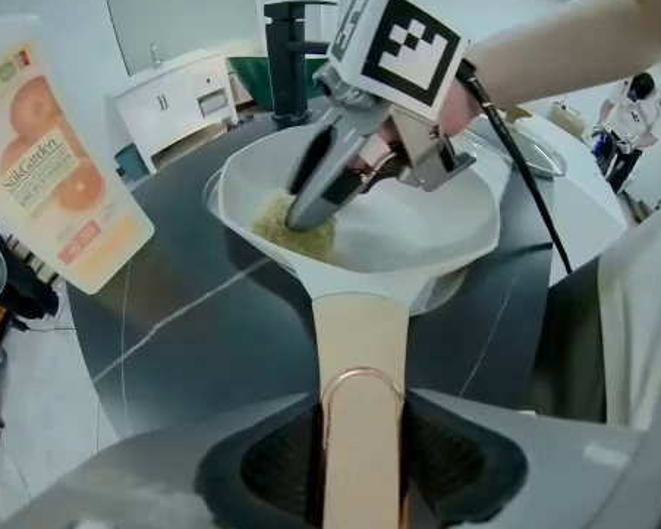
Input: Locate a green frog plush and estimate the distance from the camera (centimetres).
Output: not in this picture
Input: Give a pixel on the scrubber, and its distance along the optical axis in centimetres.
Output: (308, 245), 19 cm
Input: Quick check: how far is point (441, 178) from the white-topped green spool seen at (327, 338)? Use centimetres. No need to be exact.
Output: white-topped green spool not found
